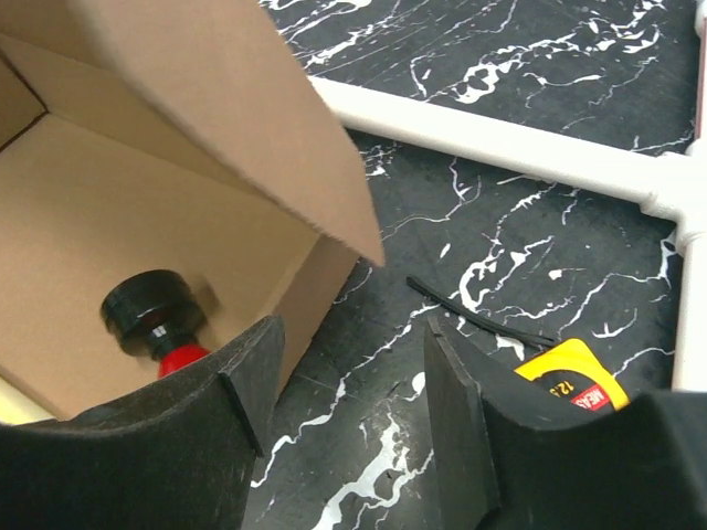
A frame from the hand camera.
Input: Guess how far the spot at (x=661, y=162) is from the lens.
1: 347 mm
2: 244 mm
Output: 2
Input: How much distance separates the camera from the spot at (x=500, y=318)?
1: 352 mm
2: 241 mm
Output: 2
Input: which is deeper the spot at (x=81, y=147) or the spot at (x=489, y=194)
1: the spot at (x=489, y=194)
2: the spot at (x=81, y=147)
Output: 2
Input: Range to the spot at (x=248, y=432)?
1: 225 mm
2: 105 mm
3: 49 mm
Output: 2
Input: Estimate depth: the spot at (x=152, y=247).
1: 446 mm
2: 276 mm
Output: 2
Input: If I'm looking through this camera, how far away is the spot at (x=19, y=281)?
1: 400 mm
2: 275 mm
3: 580 mm
Output: 2
